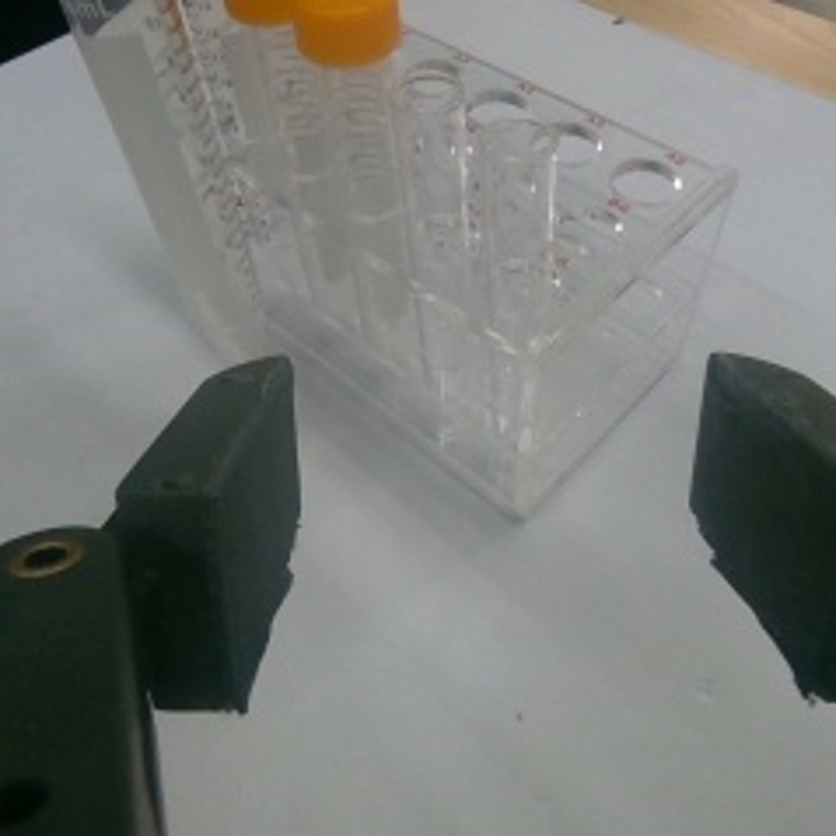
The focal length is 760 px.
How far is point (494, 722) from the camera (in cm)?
18.3
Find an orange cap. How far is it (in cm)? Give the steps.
Pixel: (348, 40)
Edge pixels: (299, 34), (400, 34)
Apparent size = 400 - 299 = 101 px
Physical size: about 1.9 cm
Depth = focal length * physical size / apparent size = 760 * 1.9 / 101 = 14.3 cm
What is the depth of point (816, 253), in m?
0.271
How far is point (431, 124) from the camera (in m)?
0.205
